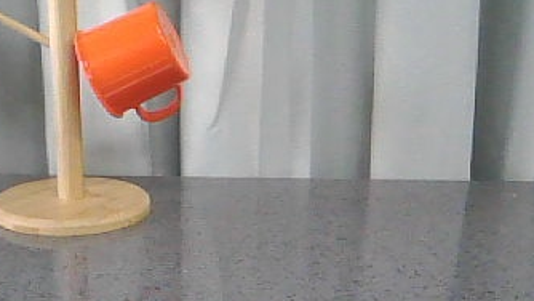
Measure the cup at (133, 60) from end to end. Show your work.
Physical span ≈ 9.1 cm
Edge pixels: (116, 18), (159, 121)
Span in pixels = √((159 - 116)² + (121 - 18)²) = 112 px
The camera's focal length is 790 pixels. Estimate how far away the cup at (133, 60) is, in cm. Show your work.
Distance from the camera = focal length · physical span / span in pixels = 790 · 9.1 / 112 = 64.2 cm
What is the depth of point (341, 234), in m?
0.61
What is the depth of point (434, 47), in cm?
71.5
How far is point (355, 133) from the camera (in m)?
0.78
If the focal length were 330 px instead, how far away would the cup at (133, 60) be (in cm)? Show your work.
Distance from the camera = focal length · physical span / span in pixels = 330 · 9.1 / 112 = 26.8 cm
